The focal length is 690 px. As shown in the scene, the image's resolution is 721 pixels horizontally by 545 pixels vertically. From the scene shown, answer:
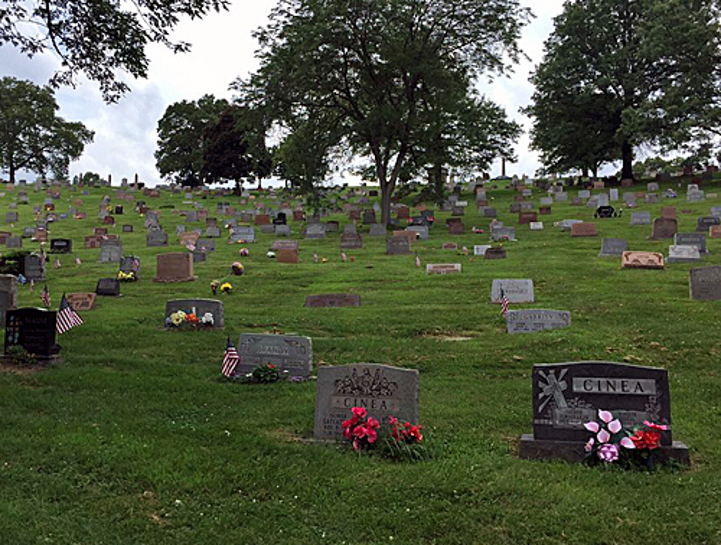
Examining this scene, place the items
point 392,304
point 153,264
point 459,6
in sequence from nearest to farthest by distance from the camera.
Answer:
point 392,304 < point 153,264 < point 459,6

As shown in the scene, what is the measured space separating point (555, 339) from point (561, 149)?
43757 millimetres

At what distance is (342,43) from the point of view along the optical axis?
3508cm

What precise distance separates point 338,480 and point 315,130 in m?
31.4

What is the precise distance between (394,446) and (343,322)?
27.1 ft

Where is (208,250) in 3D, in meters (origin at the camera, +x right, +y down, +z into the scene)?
(-6.85, -1.01, 30.67)

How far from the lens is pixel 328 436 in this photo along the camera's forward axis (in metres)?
8.90

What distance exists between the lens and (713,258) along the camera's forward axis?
23299 millimetres

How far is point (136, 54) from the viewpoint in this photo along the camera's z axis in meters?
13.2

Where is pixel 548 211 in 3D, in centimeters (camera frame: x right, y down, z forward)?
(1085, -354, 3985)

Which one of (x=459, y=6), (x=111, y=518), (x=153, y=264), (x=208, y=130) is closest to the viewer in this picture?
(x=111, y=518)

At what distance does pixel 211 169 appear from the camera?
235ft

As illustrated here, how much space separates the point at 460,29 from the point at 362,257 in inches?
607

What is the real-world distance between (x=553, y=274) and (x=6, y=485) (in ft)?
57.9

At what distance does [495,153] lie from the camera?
44.2 meters

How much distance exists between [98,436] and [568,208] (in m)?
38.1

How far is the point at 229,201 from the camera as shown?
190ft

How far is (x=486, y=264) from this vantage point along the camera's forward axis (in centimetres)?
2436

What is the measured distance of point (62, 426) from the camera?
894 cm

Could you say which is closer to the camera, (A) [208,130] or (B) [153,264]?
(B) [153,264]

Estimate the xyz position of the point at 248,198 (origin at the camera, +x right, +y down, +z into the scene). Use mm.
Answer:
(-9767, -6488, 59576)

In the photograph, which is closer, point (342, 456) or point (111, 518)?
point (111, 518)

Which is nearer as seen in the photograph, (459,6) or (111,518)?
(111,518)
